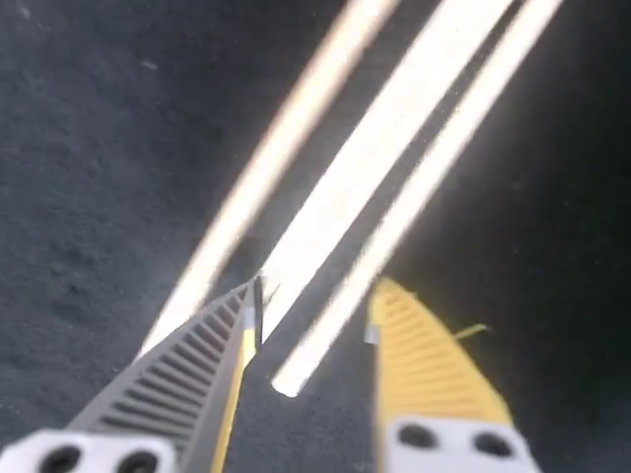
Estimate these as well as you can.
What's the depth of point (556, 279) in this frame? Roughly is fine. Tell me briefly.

Maybe 126 millimeters.

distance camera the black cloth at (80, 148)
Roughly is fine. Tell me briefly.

Looks like 109 millimeters.

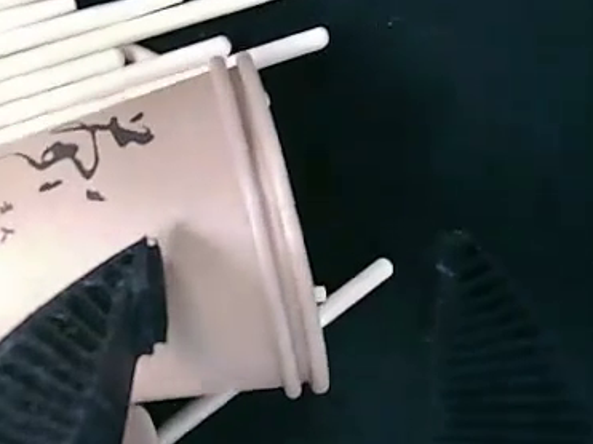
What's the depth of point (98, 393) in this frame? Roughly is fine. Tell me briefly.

Maybe 98 millimeters.

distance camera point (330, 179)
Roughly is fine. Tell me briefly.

Looks like 203 millimeters.

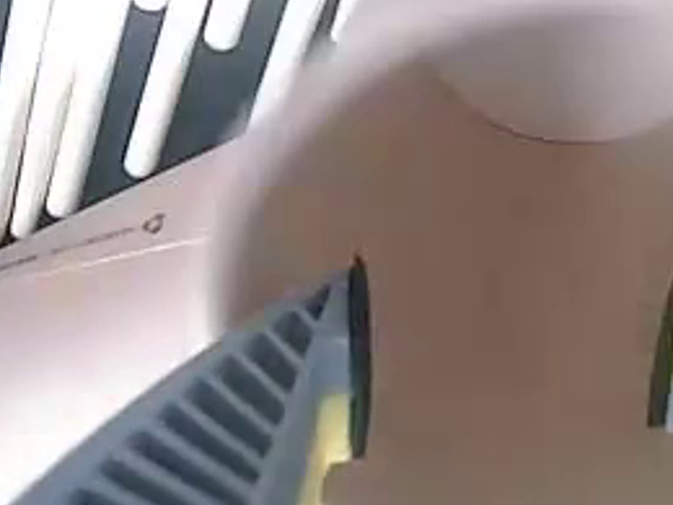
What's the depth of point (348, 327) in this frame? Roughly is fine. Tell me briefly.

Maybe 122 millimeters.

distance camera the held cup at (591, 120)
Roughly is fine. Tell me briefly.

Looks like 201 millimeters.

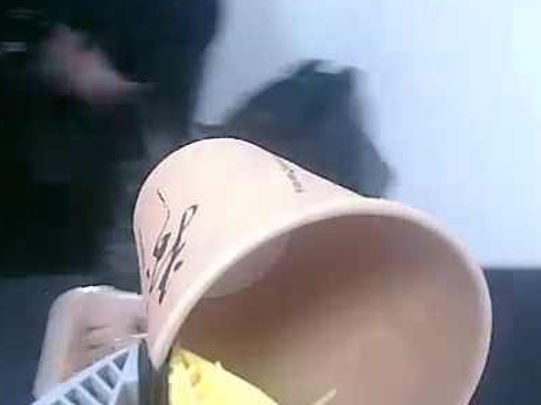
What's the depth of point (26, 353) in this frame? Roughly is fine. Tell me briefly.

Maybe 467 millimeters.

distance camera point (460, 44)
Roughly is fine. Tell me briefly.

Looks like 935 millimeters.

